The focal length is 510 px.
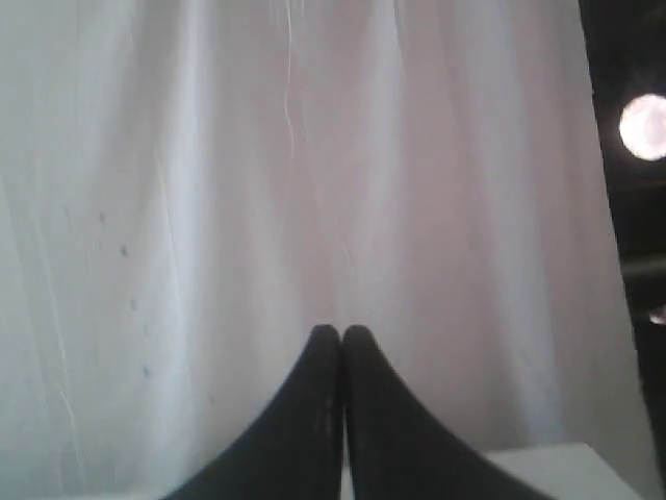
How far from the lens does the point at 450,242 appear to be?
0.748 meters

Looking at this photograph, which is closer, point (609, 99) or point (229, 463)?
point (229, 463)

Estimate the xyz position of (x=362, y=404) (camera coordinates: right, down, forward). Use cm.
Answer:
(0.5, 2.8, 8.3)

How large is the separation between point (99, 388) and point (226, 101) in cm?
48.9

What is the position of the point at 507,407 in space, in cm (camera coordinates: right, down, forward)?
(25.7, 26.1, 75.6)

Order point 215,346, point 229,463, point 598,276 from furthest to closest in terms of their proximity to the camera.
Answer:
point 215,346 > point 598,276 > point 229,463

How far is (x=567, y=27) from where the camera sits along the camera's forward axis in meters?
0.732

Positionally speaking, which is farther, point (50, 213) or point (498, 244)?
point (50, 213)

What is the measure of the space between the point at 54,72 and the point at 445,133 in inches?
23.57

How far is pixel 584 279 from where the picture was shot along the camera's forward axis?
28.81 inches

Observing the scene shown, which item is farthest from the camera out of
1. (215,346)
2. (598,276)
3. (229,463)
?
(215,346)

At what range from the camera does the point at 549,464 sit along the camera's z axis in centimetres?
68.1

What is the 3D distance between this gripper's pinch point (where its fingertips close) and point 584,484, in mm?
642

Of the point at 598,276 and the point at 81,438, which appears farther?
the point at 81,438

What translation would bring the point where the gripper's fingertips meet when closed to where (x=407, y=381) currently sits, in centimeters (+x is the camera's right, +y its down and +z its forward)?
(11.0, 19.2, 64.1)

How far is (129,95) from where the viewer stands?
31.04 inches

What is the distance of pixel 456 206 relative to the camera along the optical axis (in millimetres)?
745

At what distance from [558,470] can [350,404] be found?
69.8 centimetres

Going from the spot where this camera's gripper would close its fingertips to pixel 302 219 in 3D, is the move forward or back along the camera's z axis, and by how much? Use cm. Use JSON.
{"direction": "forward", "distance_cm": 64.6}

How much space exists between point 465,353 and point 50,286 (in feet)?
2.112

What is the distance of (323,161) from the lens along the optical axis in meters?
0.761

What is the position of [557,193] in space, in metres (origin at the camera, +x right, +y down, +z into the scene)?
(0.319, -0.051, 0.730)

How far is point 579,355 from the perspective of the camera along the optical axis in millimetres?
738

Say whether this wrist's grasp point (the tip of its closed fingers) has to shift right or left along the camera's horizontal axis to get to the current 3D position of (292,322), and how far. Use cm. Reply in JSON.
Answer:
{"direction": "left", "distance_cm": 6.0}

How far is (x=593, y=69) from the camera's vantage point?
0.739m

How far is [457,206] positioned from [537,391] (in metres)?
0.291

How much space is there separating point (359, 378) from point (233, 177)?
27.98 inches
